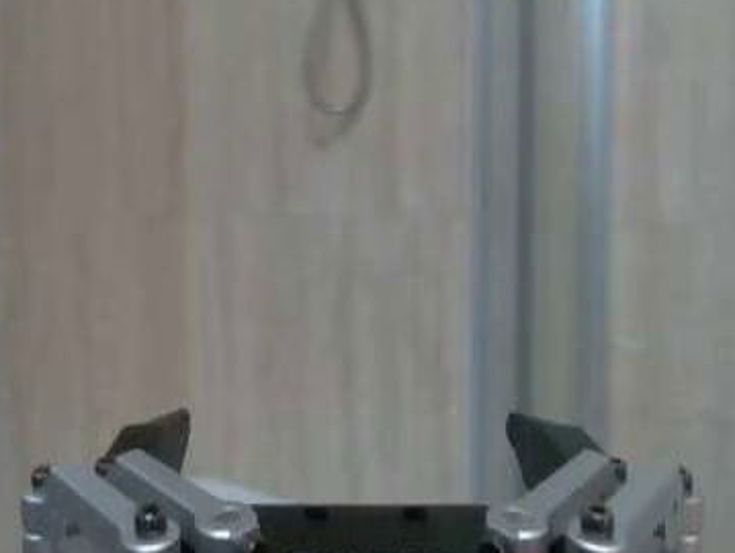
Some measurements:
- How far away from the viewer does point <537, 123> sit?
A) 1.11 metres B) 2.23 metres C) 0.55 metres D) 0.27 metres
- A) 1.11 metres
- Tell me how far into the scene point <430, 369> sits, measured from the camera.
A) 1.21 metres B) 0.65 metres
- A) 1.21 metres
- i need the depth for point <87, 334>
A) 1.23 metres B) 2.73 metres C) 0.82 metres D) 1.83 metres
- A) 1.23 metres
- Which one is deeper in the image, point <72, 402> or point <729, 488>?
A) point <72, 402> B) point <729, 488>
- A) point <72, 402>
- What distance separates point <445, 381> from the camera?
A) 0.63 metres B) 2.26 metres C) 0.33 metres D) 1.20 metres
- D) 1.20 metres
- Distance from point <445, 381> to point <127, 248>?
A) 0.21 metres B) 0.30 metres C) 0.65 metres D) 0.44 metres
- C) 0.65 metres
